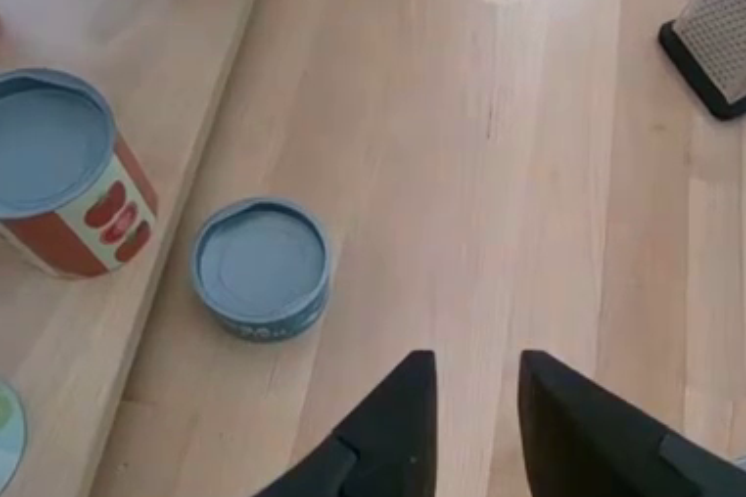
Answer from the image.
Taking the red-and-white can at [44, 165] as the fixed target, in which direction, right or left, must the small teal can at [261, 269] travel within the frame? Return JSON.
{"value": "left"}
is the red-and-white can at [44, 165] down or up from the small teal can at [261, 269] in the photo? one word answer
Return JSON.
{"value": "up"}
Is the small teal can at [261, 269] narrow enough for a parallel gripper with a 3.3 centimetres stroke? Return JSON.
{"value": false}
